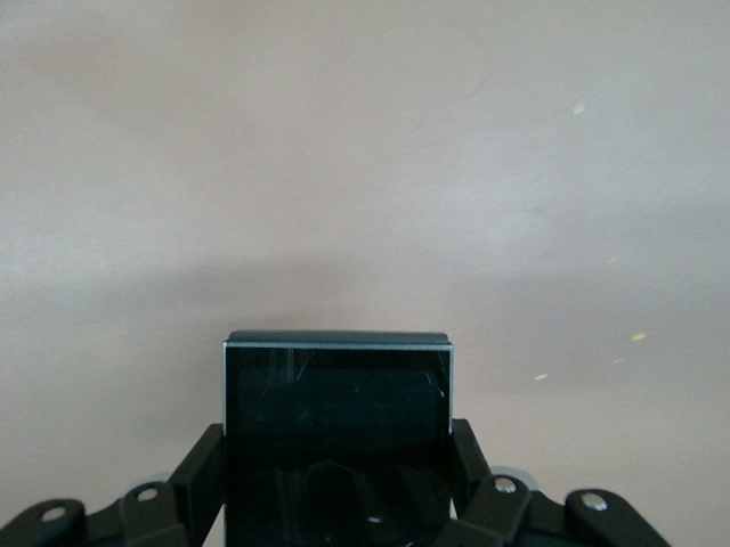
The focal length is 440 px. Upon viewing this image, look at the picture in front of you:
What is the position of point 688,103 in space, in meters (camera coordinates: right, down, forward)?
(0.237, -0.128, 0.324)

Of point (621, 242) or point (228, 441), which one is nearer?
point (228, 441)

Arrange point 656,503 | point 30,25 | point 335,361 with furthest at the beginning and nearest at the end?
point 656,503, point 30,25, point 335,361

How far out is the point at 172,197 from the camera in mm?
320

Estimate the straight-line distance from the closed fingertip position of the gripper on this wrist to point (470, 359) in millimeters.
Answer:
194

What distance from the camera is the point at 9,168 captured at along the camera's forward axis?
315 millimetres

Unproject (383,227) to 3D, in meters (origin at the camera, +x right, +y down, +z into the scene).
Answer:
(0.012, -0.035, 0.326)

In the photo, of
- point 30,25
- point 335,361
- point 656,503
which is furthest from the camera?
point 656,503

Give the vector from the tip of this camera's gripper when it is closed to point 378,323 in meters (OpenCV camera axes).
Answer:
(0.019, -0.024, 0.168)

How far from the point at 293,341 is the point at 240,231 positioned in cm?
20.8

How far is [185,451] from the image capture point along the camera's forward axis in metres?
0.34

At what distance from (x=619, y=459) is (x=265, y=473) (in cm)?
32.5

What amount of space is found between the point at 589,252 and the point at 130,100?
354 millimetres

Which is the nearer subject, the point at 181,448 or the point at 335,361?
the point at 335,361

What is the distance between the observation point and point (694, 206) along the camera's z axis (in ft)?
1.08

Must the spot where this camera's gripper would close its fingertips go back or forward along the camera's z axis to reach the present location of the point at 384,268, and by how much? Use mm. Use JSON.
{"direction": "forward", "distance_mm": 165}

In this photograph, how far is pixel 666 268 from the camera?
0.34 m

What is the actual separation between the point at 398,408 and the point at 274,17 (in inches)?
11.64

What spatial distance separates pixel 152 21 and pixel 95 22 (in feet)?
0.13

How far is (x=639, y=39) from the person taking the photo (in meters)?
0.32

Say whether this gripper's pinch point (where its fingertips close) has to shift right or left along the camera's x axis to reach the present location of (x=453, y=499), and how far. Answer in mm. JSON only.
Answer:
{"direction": "right", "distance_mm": 38}

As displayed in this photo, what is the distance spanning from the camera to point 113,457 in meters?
0.34

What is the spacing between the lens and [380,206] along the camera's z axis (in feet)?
1.06

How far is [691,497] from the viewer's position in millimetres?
350

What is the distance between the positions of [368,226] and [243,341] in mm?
202

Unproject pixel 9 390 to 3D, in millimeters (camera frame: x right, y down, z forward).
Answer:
(-269, 86, 328)

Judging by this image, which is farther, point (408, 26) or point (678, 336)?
point (678, 336)
